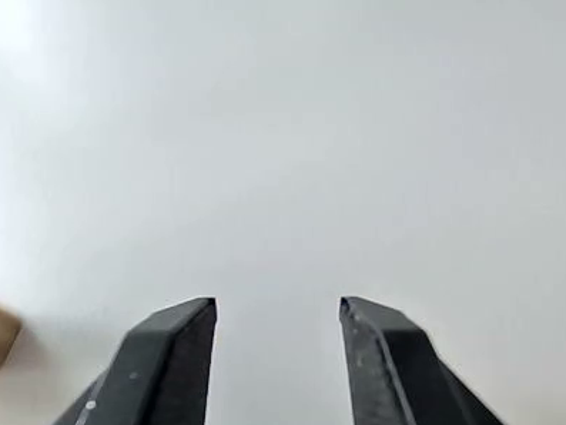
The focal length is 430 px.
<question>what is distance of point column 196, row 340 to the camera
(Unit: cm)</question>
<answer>7.6 centimetres</answer>
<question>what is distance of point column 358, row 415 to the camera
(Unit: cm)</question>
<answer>7.1 centimetres</answer>
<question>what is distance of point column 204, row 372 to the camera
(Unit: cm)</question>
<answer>7.4 centimetres</answer>
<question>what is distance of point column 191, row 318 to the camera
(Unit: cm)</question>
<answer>7.6 centimetres</answer>
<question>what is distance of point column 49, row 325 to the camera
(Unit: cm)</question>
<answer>14.4 centimetres</answer>
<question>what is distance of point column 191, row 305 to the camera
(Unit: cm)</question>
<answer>8.1 centimetres</answer>
